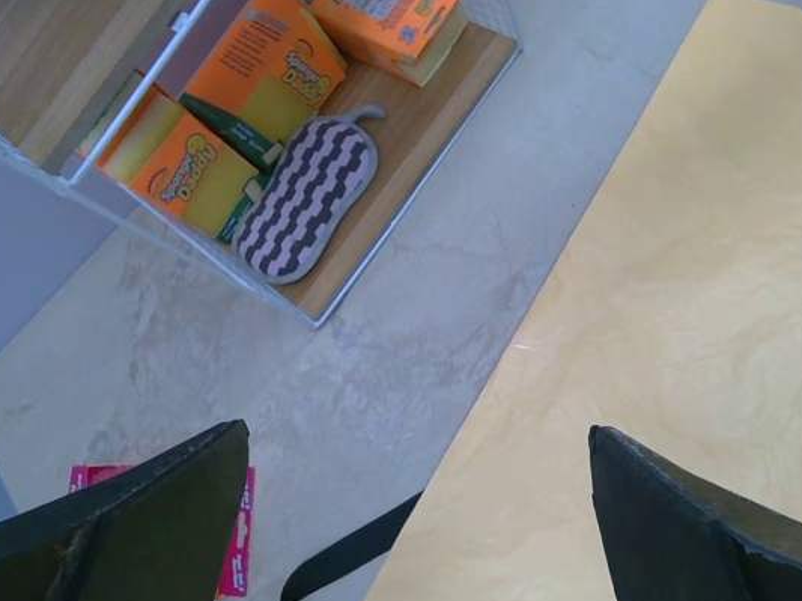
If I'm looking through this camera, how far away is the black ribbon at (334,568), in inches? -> around 17.2 in
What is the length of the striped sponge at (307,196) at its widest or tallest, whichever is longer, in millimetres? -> around 173 mm
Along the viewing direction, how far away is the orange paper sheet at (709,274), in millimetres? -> around 408 mm
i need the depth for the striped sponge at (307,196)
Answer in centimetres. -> around 49.1 cm
